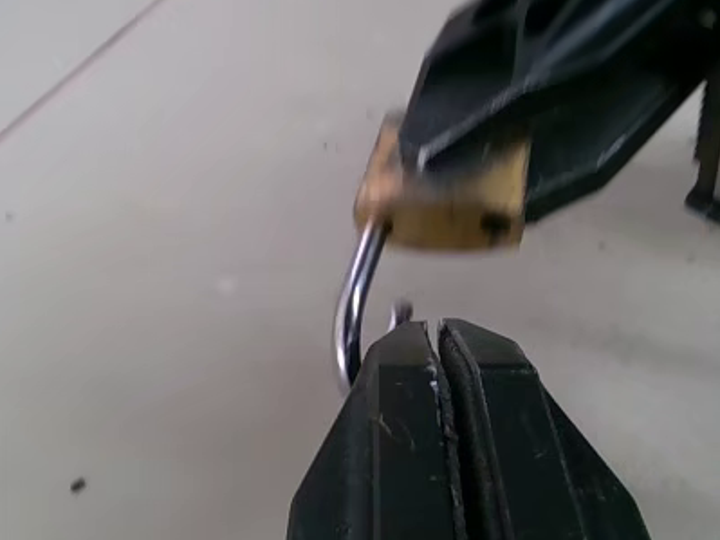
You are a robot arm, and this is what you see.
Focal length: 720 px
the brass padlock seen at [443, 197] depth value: 0.09 meters.
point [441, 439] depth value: 0.07 meters.
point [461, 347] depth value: 0.08 meters.
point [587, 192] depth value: 0.11 meters.
